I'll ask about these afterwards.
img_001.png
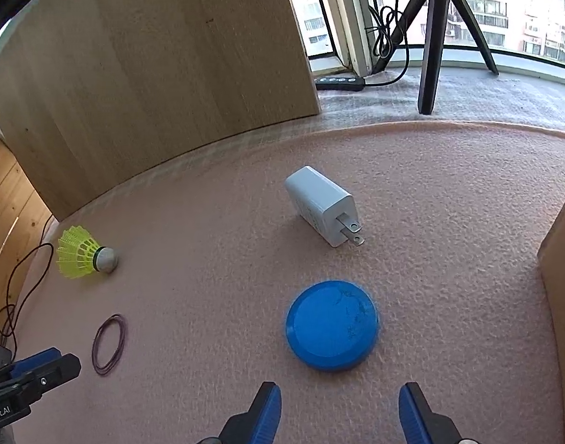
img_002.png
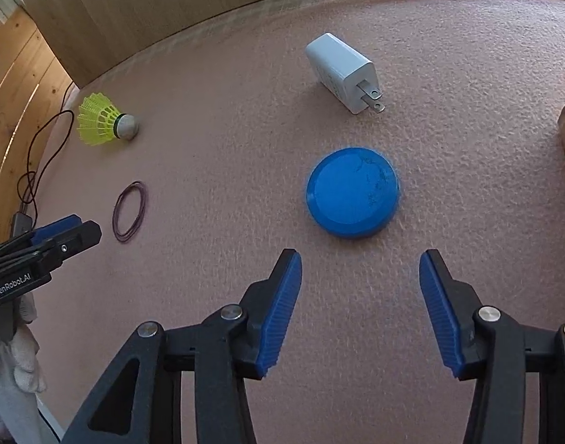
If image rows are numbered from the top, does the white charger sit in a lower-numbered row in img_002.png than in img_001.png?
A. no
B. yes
B
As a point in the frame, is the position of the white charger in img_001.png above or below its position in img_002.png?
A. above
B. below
B
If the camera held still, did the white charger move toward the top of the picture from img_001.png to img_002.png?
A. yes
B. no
A
